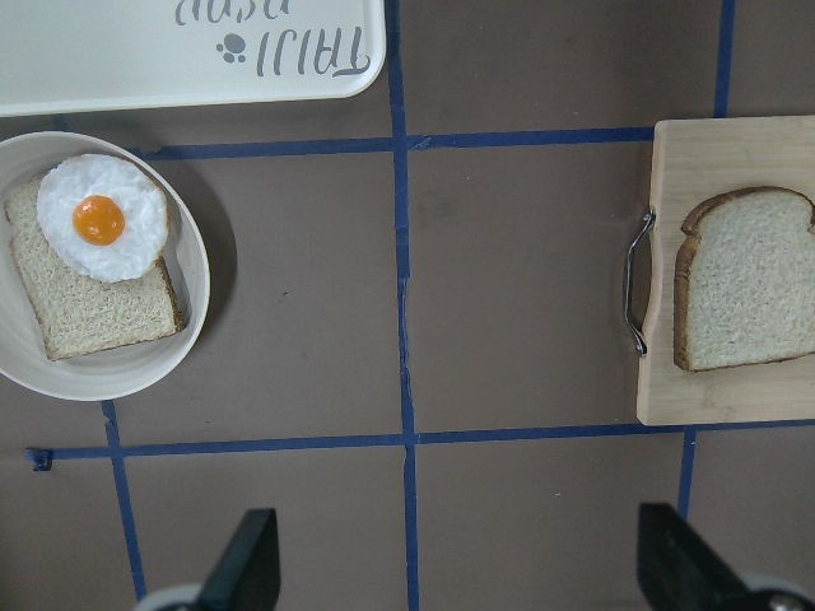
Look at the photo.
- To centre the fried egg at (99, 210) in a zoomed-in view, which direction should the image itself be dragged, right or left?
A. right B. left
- A.
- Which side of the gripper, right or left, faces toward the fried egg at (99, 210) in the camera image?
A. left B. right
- A.
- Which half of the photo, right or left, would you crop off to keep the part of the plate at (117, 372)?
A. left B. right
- B.
